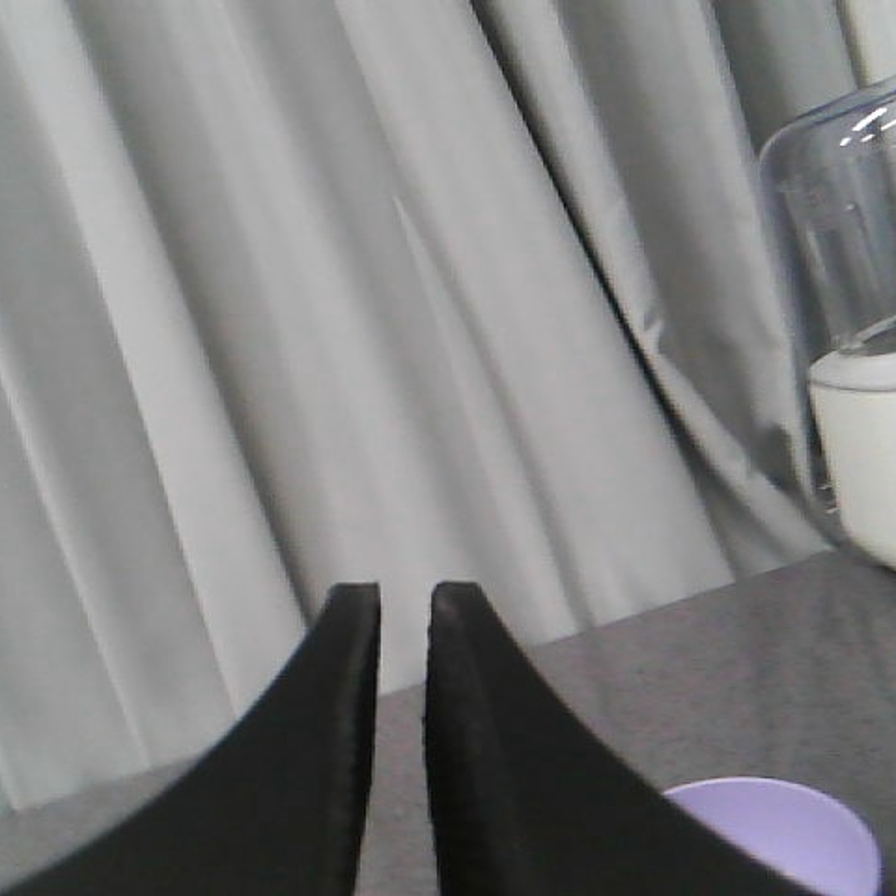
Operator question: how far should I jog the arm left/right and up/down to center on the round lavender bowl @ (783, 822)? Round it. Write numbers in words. right seven inches, down eleven inches
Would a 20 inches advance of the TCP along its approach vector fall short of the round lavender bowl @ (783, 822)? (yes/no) no
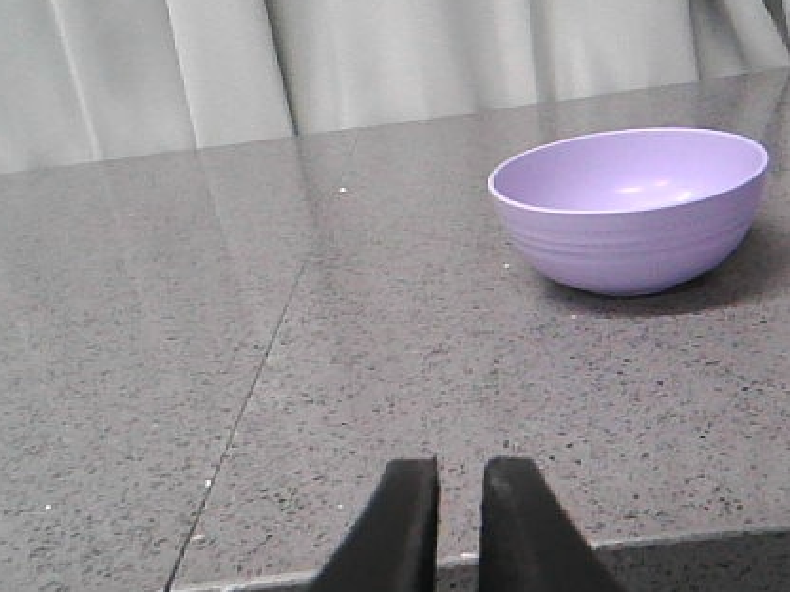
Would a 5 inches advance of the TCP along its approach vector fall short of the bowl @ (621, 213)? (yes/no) yes
